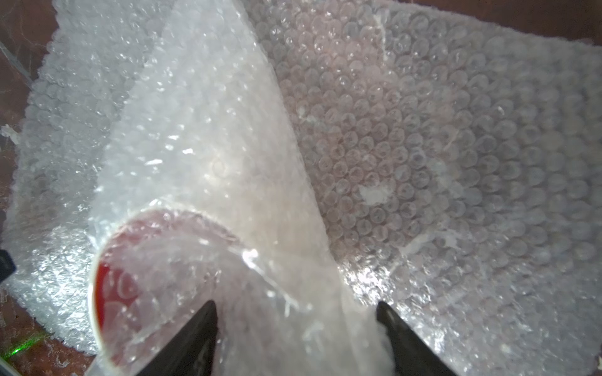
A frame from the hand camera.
(1) Would the gripper still be short of the bubble wrap at column 446, row 112 after advancing 13cm in the direction it points?
Solution: No.
(2) I need to center on the bubble wrap at column 446, row 112. Shift left or right?
Solution: Right.
(3) Give the up/down error between the gripper's forward axis and the bubble wrap at column 446, row 112, measured in the wrist camera view. Use centimetres. A rough figure will do.
Solution: Up 7cm.
